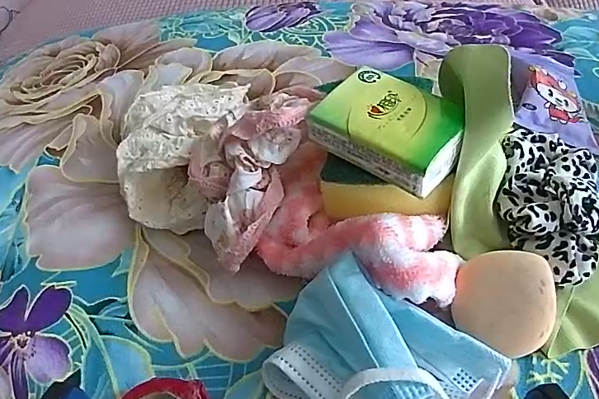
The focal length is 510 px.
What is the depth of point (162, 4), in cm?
52.5
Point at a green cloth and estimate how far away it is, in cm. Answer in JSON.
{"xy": [478, 137], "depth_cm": 20.8}
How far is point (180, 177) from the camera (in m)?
0.289
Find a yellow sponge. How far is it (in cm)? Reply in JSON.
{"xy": [371, 194], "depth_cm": 23.5}
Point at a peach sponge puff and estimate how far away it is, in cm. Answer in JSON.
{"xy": [507, 302], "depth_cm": 20.6}
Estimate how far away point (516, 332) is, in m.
0.204
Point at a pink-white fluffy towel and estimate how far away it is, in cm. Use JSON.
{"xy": [387, 244], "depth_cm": 20.2}
